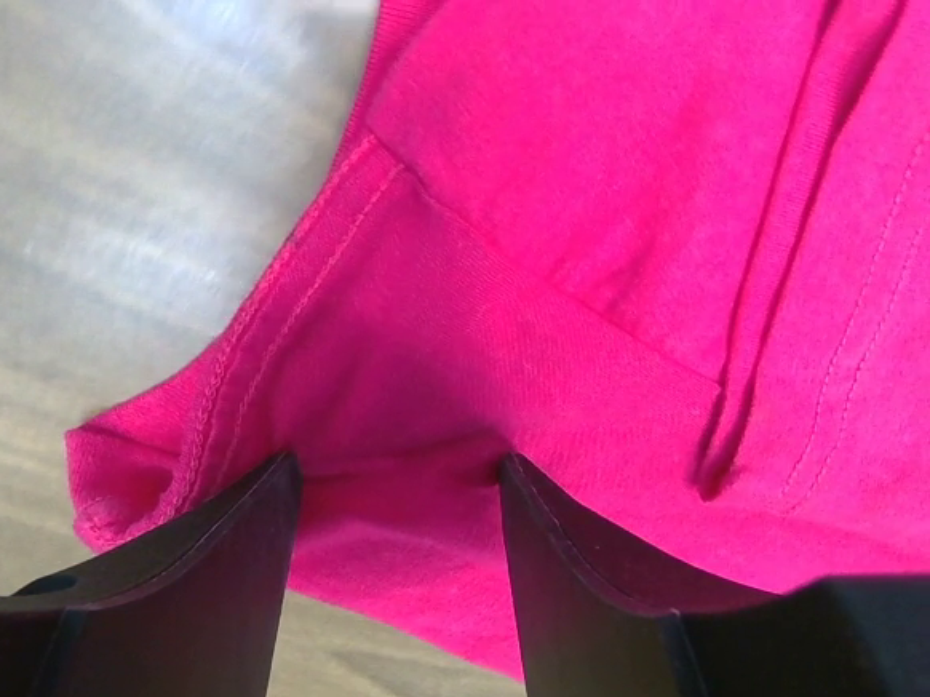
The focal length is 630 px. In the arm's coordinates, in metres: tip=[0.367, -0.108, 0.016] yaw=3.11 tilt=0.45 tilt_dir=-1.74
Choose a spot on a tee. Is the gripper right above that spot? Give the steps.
Tee: pixel (547, 288)
Spot straight below the gripper: (395, 464)
Gap right in the picture ~ 0.033 m
Gap up in the picture ~ 0.043 m
Picture right, in the arm's axes = (cos(yaw), sin(yaw)) = (cos(3.11), sin(3.11)) = (-1.000, 0.032)
Picture up, in the arm's axes = (-sin(yaw), cos(yaw)) = (-0.032, -1.000)
Move = gap right * picture right + gap up * picture up = 0.033 * (-1.000, 0.032) + 0.043 * (-0.032, -1.000) = (-0.034, -0.042) m
New position = tip + move = (0.367, -0.108) + (-0.034, -0.042) = (0.333, -0.150) m
Length of the move = sqrt((-0.034)**2 + (-0.042)**2) = 0.054 m
Lined up (within 0.02 m)? 0.054 >= 0.02, so no
